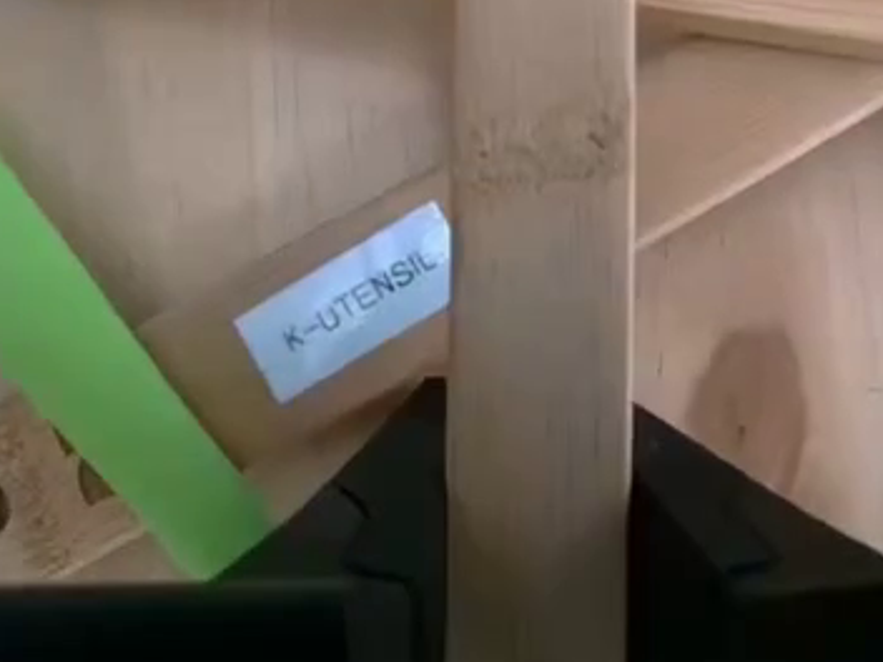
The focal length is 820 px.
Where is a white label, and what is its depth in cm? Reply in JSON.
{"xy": [382, 284], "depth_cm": 10.5}
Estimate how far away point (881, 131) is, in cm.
11.7
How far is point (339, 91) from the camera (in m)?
0.117
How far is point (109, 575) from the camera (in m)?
0.108
